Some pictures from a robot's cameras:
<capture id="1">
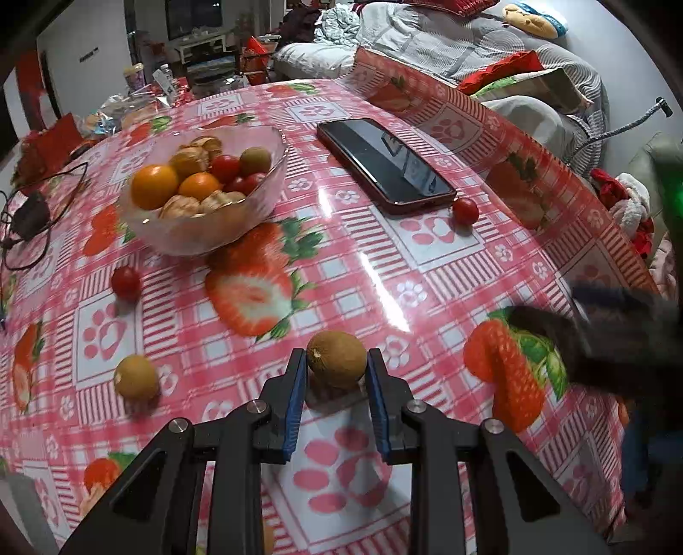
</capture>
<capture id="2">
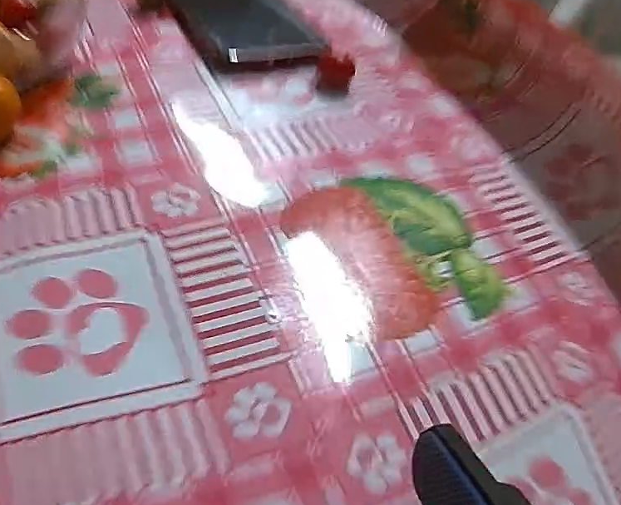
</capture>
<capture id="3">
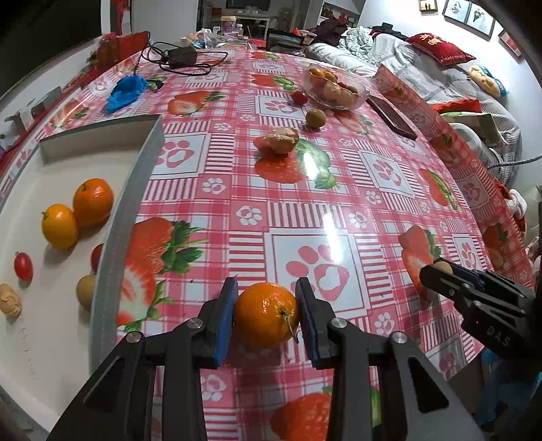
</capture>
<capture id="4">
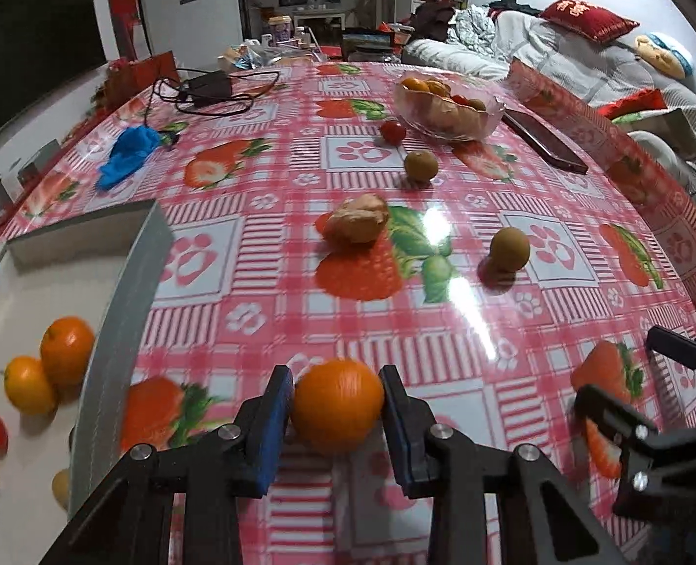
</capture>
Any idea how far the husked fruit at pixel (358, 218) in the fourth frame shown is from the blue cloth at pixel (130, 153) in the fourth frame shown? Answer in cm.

29.1 cm

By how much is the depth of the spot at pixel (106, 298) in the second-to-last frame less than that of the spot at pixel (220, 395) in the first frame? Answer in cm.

2.6 cm

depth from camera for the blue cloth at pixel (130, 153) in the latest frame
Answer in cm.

25.2 cm

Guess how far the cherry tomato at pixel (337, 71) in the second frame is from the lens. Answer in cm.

26.4 cm

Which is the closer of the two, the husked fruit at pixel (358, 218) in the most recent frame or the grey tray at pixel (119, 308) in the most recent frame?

the grey tray

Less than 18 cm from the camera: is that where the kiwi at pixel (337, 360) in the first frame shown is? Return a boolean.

true

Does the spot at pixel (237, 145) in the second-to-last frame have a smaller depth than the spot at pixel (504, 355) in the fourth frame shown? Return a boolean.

false

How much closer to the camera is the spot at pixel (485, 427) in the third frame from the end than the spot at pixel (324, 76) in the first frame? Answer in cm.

95.2 cm

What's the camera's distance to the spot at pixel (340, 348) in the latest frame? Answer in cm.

13.2 cm

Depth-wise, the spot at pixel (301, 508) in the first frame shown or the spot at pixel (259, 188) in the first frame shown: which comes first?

the spot at pixel (301, 508) in the first frame shown

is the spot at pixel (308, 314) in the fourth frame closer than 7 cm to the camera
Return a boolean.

false

